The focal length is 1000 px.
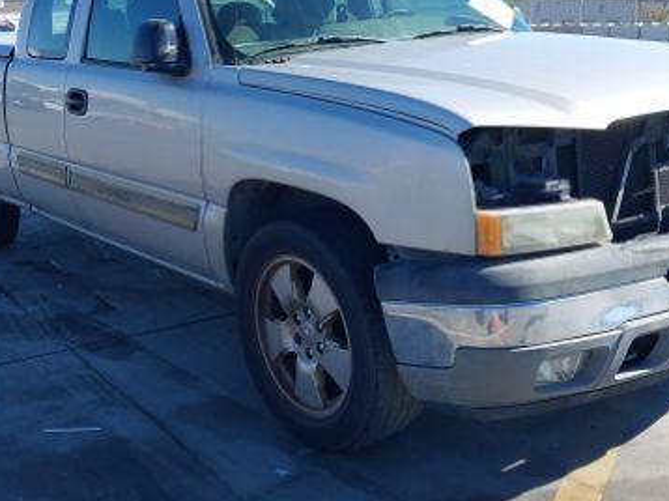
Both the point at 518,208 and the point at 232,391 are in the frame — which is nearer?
the point at 518,208

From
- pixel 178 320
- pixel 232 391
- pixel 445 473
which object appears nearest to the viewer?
pixel 445 473

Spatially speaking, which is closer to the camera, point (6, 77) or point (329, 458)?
point (329, 458)

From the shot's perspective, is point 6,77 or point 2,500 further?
point 6,77

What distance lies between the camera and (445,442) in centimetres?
390

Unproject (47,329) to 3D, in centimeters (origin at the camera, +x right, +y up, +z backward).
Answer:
(-150, -41, -523)

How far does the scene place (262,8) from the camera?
4.25m

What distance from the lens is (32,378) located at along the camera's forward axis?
4.57 metres

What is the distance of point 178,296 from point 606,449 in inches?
109

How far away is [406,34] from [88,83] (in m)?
1.60

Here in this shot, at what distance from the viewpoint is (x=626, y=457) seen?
3728mm

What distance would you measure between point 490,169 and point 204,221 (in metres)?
1.47

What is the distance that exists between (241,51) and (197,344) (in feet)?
5.24

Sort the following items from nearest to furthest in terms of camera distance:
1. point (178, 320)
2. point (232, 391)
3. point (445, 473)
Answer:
point (445, 473)
point (232, 391)
point (178, 320)

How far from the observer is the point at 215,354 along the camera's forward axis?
482cm

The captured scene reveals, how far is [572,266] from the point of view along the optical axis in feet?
9.78

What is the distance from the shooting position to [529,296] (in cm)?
292

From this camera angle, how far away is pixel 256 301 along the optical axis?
12.6 ft

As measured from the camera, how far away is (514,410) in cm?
317

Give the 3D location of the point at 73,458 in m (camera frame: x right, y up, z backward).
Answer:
(-0.98, -0.78, -3.78)

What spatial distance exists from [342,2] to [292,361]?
164 cm

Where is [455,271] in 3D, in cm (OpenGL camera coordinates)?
(36, -6, -299)

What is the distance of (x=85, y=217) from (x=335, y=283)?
2.27 m
